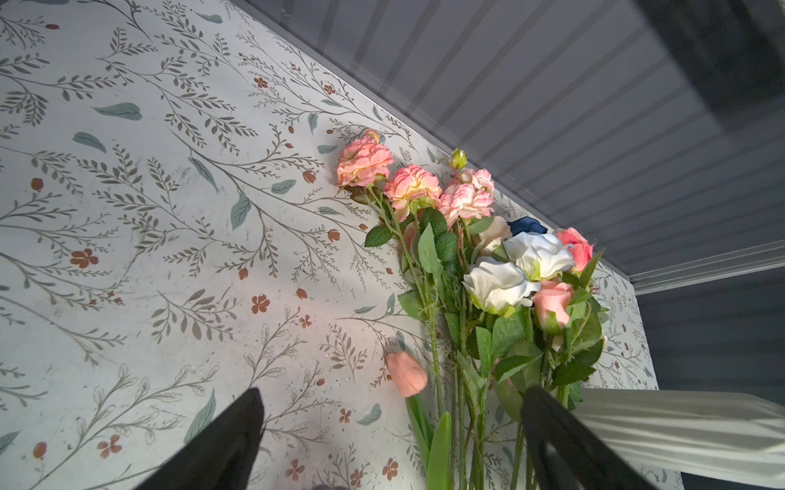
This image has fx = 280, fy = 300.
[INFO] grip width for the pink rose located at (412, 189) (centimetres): 6.3
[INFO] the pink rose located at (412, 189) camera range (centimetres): 33.7
